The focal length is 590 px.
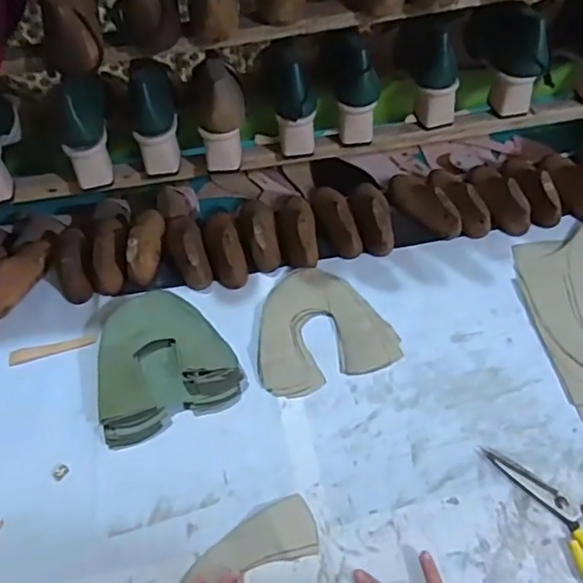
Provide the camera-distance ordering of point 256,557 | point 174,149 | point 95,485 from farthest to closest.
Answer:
point 174,149, point 95,485, point 256,557

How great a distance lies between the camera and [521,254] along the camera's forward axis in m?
0.818

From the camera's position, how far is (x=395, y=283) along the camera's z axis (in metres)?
0.808

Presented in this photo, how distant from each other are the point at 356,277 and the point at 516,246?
0.230 metres

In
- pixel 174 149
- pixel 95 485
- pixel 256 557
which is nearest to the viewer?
pixel 256 557

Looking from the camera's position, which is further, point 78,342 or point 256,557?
point 78,342

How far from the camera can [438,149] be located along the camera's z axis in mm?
1171

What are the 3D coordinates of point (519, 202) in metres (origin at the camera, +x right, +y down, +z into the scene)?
(0.314, -0.122, 0.813)

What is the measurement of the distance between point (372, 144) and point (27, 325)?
54.5 cm

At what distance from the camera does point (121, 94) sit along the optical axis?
0.844 m

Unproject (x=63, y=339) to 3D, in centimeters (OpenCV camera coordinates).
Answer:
(-31.0, 6.5, 79.5)

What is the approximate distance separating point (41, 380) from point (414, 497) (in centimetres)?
48.0

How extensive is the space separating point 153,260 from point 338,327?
0.282 meters

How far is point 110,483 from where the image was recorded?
0.669 m

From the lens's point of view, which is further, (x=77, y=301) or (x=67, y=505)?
(x=77, y=301)

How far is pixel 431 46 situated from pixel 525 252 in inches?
12.04

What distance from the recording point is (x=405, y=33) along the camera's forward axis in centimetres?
82.3

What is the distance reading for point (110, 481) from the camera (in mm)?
671

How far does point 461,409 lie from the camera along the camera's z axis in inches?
27.19

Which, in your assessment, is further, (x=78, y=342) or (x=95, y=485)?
(x=78, y=342)

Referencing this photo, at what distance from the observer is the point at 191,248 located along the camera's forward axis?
2.617 feet

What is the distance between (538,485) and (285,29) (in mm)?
573

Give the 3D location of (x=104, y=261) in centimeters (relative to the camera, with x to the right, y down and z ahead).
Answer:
(-25.7, -4.1, 80.8)
